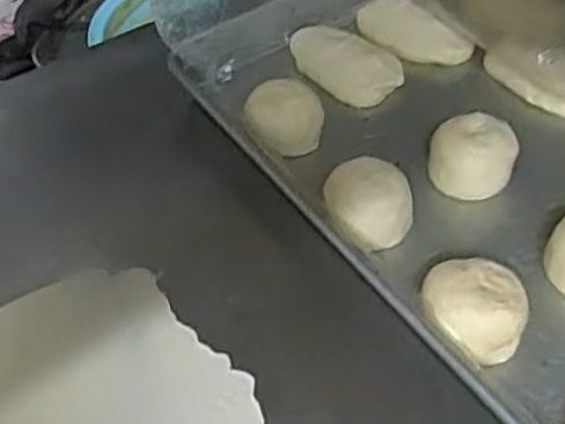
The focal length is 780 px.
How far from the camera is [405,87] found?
2.359 feet

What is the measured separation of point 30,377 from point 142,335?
3.32 inches

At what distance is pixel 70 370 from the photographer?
0.557 m

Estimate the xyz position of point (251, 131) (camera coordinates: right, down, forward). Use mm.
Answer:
(-26, -68, 661)

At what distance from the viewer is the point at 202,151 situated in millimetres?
800

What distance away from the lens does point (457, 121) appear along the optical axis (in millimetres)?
619

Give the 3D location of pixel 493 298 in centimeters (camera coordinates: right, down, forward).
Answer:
(13.9, 5.7, 51.5)

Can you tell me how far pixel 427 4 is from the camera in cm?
74.8

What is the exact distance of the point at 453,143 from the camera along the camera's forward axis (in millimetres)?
612

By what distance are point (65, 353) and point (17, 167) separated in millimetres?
306

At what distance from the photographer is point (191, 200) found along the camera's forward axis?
2.705 ft

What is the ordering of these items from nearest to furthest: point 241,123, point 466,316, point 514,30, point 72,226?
point 466,316 → point 241,123 → point 514,30 → point 72,226

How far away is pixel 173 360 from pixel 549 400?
256mm

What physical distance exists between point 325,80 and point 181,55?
134mm

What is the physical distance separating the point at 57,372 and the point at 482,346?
297mm

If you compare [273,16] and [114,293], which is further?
[273,16]

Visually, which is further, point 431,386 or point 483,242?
point 483,242

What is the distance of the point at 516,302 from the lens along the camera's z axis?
516 millimetres

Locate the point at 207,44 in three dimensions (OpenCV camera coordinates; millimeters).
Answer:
(-70, -157, 731)

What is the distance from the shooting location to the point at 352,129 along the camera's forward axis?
2.271ft

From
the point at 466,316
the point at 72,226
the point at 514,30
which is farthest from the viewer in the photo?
the point at 72,226

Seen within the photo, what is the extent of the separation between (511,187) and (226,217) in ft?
1.045

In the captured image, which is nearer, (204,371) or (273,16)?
(204,371)
